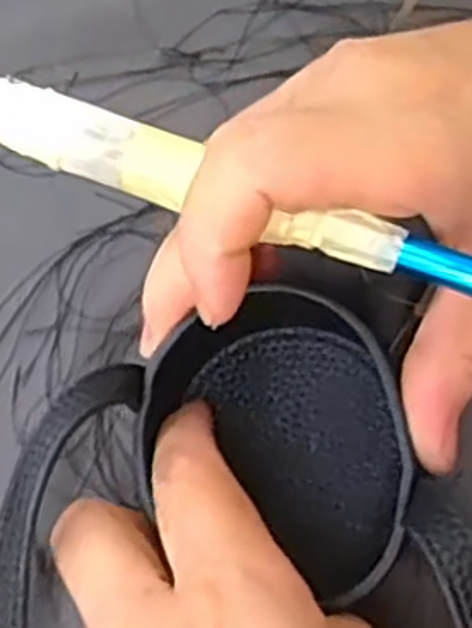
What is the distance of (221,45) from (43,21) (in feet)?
0.196

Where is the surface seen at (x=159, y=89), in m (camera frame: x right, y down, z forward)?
(-0.025, -0.073, 0.317)

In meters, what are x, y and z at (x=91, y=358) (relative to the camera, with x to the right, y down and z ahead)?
(-0.043, 0.013, 0.295)

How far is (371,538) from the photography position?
0.267 m

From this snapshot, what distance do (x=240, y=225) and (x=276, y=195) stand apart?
0.033ft

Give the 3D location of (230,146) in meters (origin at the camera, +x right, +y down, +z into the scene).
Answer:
(-0.001, -0.036, 0.208)

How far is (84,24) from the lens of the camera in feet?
1.051

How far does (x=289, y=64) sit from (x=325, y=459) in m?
0.129

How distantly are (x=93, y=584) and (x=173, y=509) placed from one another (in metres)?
0.025

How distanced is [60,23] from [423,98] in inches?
5.97

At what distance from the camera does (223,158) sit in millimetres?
207

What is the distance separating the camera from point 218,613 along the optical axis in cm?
20.7

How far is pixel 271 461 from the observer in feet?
0.909

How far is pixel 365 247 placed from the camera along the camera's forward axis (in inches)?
8.83

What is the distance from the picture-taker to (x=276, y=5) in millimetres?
322

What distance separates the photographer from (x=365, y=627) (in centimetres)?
23.6

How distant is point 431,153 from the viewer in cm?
21.1
